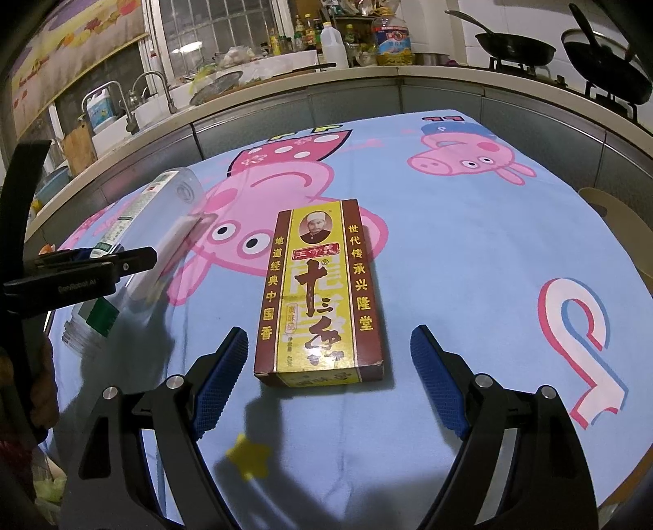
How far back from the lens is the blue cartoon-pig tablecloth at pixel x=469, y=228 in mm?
approximately 171mm
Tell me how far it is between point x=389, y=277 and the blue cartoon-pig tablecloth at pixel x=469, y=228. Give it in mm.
approximately 81mm
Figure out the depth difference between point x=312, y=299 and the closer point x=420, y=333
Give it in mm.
approximately 24mm
